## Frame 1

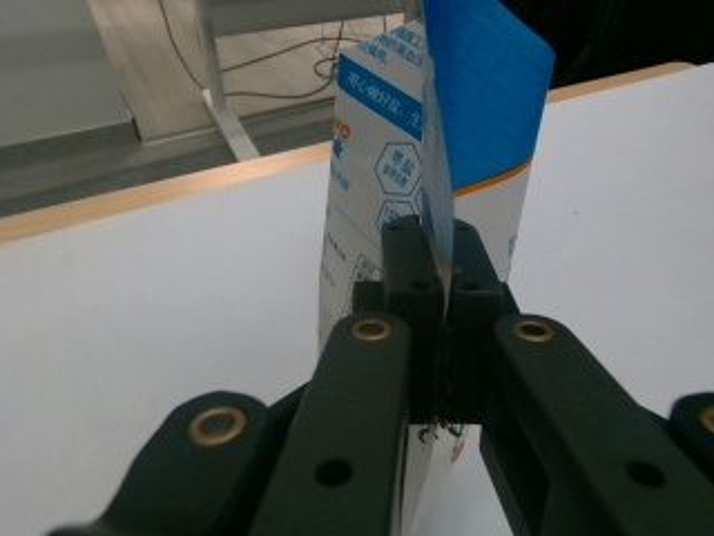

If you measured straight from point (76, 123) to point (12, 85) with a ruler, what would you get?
0.16 metres

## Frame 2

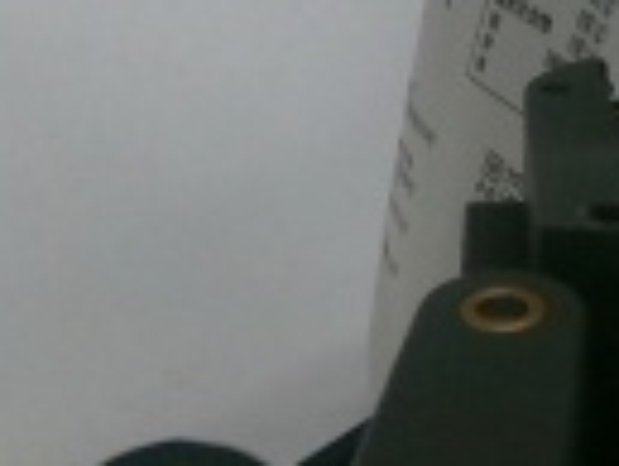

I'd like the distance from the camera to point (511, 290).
0.08 metres

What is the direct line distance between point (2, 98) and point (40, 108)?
0.01 metres

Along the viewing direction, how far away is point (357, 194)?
0.21 metres

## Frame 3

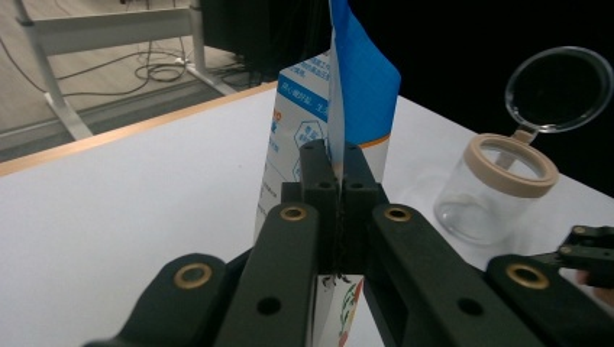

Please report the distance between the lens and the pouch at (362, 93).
0.13 metres

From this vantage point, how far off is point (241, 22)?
1.79 metres

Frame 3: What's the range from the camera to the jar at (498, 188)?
0.28 metres

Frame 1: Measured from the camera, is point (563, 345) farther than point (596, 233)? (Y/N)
N

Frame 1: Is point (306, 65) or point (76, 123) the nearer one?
point (76, 123)

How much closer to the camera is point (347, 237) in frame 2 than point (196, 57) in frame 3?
1.63 metres

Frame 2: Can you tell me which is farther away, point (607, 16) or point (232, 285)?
point (232, 285)

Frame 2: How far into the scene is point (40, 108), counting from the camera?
0.23 metres

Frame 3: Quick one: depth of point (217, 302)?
0.06 metres

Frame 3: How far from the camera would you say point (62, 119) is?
1.36 metres

